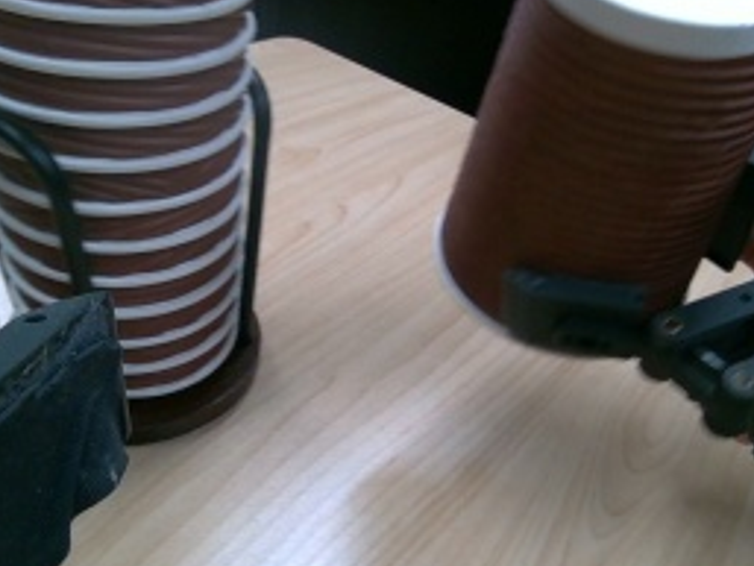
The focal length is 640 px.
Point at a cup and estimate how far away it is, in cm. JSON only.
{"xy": [632, 142], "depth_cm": 16.8}
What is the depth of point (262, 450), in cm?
25.9
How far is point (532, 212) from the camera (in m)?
0.19
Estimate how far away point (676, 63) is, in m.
0.16
